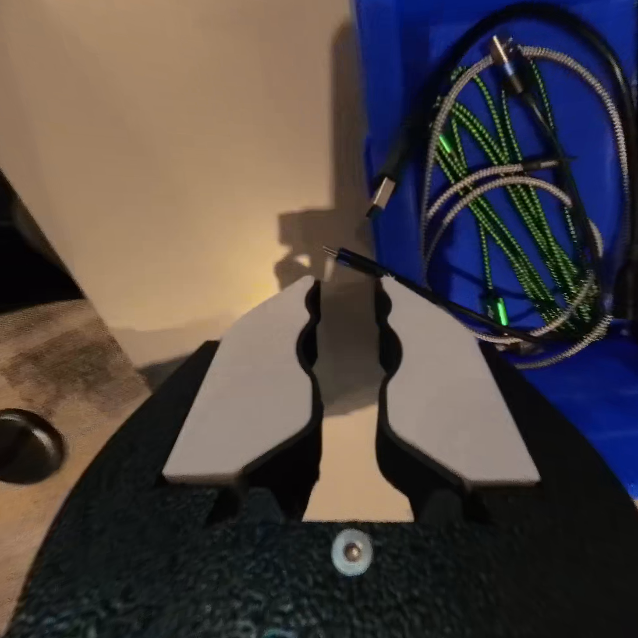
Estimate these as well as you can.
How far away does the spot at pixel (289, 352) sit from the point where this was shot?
9.2 cm
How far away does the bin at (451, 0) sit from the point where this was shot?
14.7 cm
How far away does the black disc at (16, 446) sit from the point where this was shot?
108.7 cm
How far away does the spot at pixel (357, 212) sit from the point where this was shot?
19.8 cm
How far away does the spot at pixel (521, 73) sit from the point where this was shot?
16.4 cm
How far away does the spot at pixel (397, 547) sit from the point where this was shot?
5.1 cm
